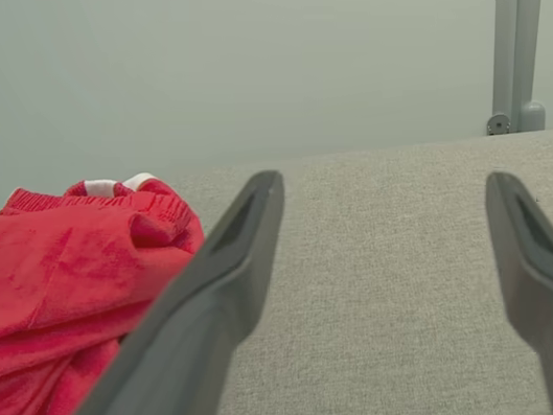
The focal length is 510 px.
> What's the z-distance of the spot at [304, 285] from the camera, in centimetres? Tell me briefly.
From the viewpoint of this photo, the spot at [304, 285] is 33.2 cm away.
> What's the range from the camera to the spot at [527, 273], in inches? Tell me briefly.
The spot at [527, 273] has a depth from the camera of 3.0 in.
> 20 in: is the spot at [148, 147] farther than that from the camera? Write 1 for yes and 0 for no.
1
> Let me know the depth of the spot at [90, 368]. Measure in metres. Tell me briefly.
The z-distance from the camera to the spot at [90, 368] is 0.247 m.
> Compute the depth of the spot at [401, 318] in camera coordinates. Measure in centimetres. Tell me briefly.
The distance from the camera to the spot at [401, 318] is 29.3 cm.
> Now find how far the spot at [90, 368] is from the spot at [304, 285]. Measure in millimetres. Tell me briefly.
Measured point to point, the spot at [304, 285] and the spot at [90, 368] are 132 mm apart.
